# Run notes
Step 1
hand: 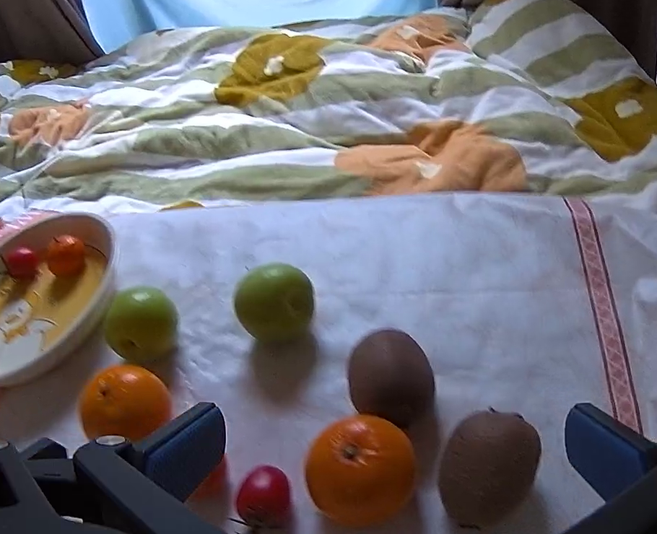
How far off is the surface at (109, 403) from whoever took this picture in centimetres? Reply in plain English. From the lens, the surface at (109, 403) is about 29.6 cm away.
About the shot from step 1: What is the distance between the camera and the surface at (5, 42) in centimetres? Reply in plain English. Seen from the camera, the surface at (5, 42) lies at a depth of 147.3 cm.
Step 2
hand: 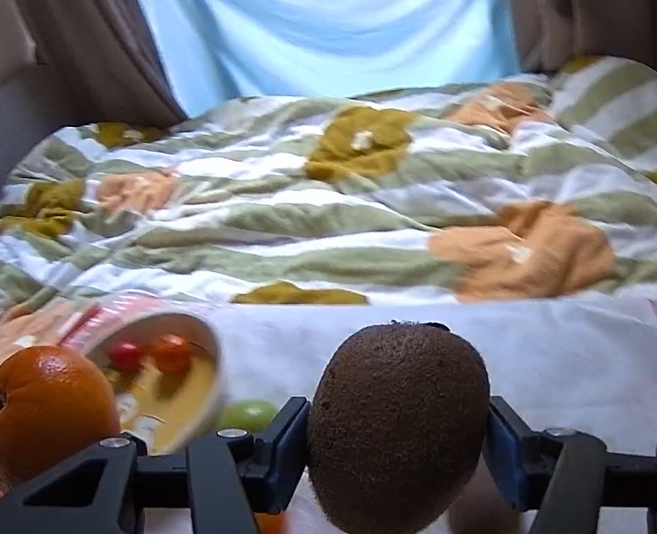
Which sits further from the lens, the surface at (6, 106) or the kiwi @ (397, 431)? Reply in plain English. As for the kiwi @ (397, 431) and the surface at (6, 106), the farther away is the surface at (6, 106).
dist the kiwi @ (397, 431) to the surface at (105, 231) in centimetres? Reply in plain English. Taking depth into account, the kiwi @ (397, 431) and the surface at (105, 231) are 123.5 cm apart.
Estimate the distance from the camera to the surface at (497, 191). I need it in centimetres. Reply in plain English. In camera coordinates, the surface at (497, 191) has a depth of 87.4 cm.
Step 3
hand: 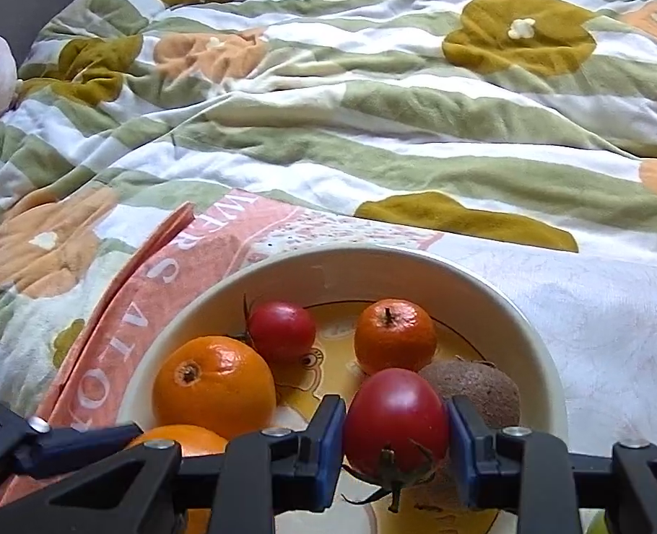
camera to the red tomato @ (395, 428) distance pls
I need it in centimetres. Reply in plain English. Measured from the camera, the red tomato @ (395, 428) is 12.7 cm away.
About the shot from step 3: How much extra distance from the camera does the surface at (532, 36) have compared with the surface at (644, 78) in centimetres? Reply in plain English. Behind the surface at (644, 78), at a greater camera distance, sits the surface at (532, 36), by 13.8 cm.
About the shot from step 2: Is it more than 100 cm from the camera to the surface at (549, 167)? No
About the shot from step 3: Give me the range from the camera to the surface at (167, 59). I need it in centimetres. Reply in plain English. The surface at (167, 59) sits 95.3 cm from the camera.
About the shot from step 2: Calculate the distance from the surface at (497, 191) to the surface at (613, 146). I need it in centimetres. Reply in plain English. The direct distance between the surface at (497, 191) and the surface at (613, 146) works out to 30.4 cm.
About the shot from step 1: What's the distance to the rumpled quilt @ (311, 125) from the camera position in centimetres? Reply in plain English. Measured from the camera, the rumpled quilt @ (311, 125) is 92.7 cm away.
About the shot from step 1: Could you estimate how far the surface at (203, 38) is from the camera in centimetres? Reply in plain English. The camera sees the surface at (203, 38) at a depth of 122.4 cm.
